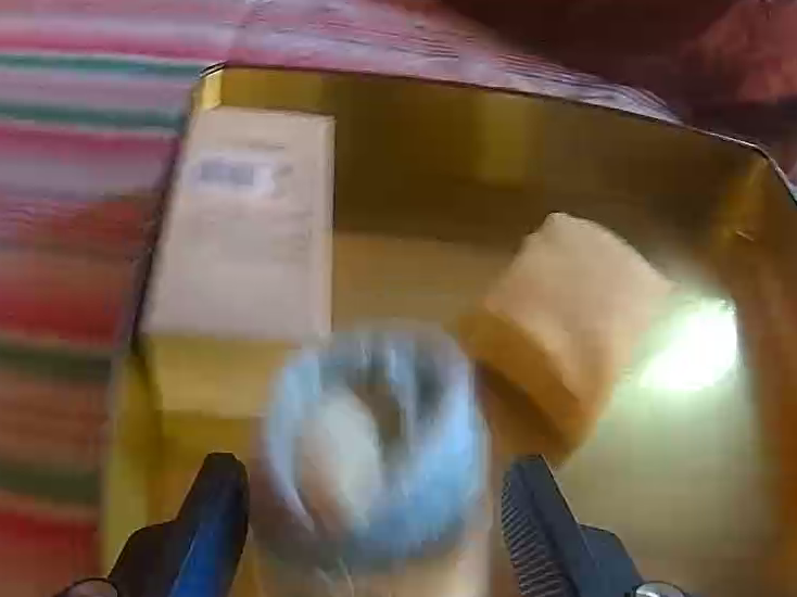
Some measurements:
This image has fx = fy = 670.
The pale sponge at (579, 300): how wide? 5.5 centimetres
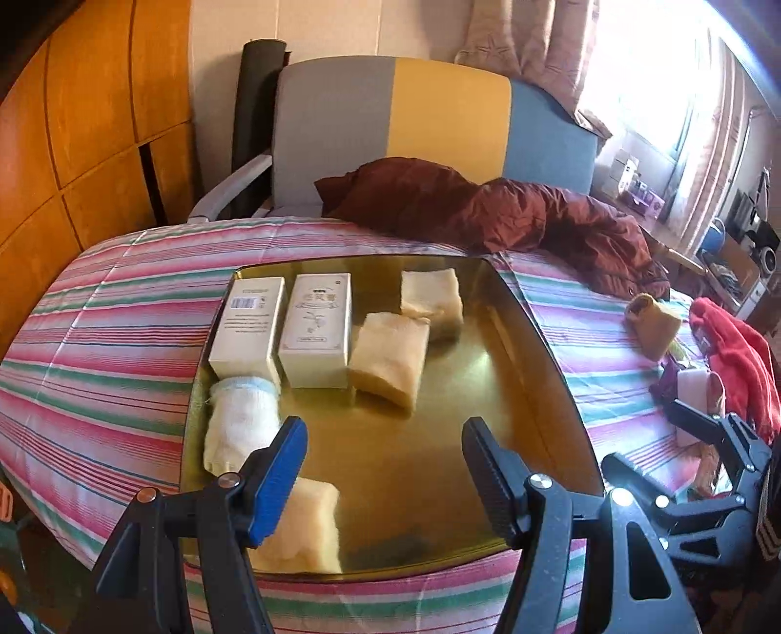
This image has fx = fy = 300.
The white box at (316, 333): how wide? 5.4 centimetres
